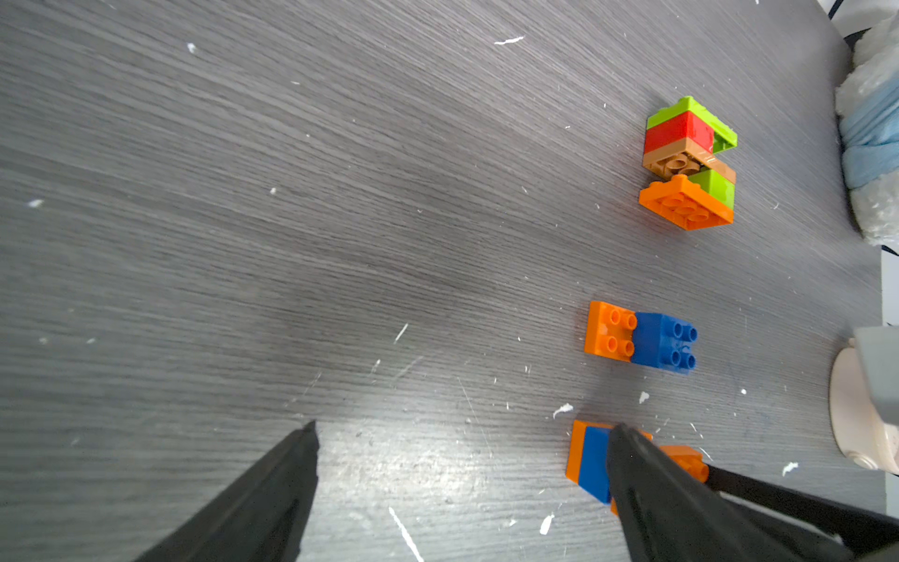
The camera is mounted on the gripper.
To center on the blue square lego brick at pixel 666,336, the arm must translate right.
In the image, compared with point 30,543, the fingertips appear higher.
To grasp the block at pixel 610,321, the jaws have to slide right.
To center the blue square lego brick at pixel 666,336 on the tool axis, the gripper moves 13 centimeters to the right and 3 centimeters down.
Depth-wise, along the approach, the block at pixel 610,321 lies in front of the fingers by 10 centimeters.
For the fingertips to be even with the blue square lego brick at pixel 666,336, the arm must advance 9 centimeters.
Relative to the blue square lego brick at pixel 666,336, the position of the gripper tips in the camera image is lower.
